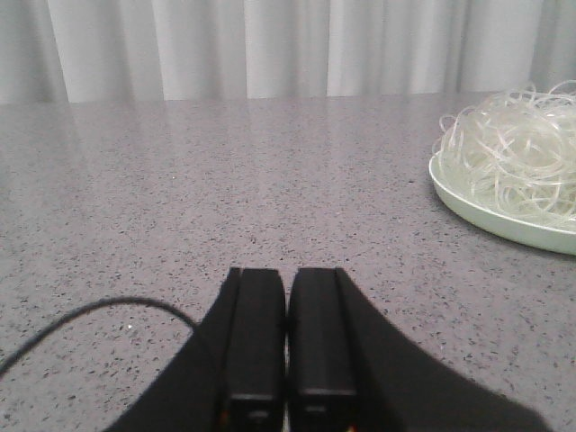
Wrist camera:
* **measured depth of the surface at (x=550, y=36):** 668 millimeters.
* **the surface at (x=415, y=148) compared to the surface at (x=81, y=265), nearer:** The surface at (x=81, y=265).
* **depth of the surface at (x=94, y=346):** 215 millimeters.
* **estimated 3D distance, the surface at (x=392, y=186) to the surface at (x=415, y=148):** 102 millimeters.
